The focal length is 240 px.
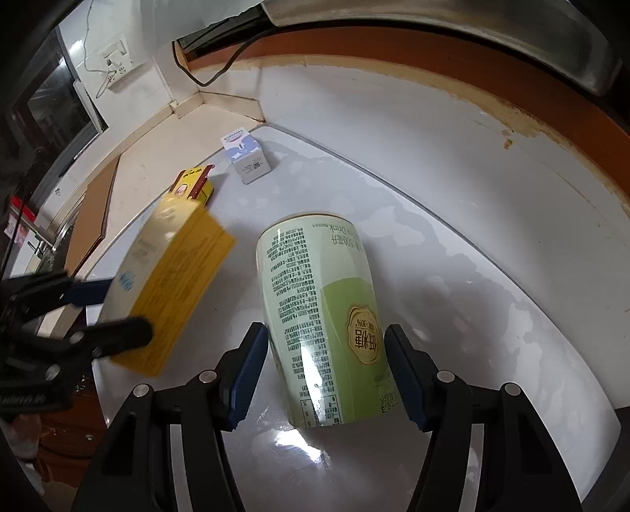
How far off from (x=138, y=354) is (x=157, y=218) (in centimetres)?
8.8

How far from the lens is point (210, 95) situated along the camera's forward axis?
41.8 cm

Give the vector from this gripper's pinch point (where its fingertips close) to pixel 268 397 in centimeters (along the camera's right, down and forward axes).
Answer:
(-3.7, 5.1, 1.9)

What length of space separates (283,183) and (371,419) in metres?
0.226

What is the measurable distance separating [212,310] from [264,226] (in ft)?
0.291

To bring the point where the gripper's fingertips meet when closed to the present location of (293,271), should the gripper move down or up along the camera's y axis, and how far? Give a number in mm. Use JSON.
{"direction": "up", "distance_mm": 35}

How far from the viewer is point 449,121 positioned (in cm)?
11.5

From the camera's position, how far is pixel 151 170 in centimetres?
34.9

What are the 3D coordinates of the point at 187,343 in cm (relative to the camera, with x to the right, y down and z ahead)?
(-11.3, 6.2, 17.6)

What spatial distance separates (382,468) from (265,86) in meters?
0.390

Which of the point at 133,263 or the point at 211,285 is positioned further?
the point at 211,285

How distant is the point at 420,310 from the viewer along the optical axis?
6.24 inches

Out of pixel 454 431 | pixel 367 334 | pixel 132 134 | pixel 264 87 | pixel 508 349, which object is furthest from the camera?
pixel 132 134

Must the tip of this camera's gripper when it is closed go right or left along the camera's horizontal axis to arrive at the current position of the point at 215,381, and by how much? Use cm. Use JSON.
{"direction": "left", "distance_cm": 3.9}

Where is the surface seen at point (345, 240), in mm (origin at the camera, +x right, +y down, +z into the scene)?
(12, -15, 128)

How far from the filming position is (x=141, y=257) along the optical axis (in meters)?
0.121

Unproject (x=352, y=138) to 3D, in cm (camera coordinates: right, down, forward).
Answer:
(2.8, -12.3, 20.6)

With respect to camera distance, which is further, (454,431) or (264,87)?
(264,87)

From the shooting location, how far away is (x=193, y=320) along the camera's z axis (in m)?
0.186

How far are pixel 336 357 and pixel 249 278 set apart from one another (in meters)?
0.120

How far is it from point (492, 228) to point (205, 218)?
19.7 centimetres

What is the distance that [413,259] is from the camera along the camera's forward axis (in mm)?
177

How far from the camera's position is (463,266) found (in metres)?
0.166

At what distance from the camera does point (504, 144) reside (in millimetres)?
95

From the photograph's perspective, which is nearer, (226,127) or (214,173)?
(214,173)

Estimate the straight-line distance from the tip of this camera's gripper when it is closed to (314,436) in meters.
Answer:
0.072

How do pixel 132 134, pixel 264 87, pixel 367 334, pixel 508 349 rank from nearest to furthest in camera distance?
pixel 367 334 < pixel 508 349 < pixel 264 87 < pixel 132 134
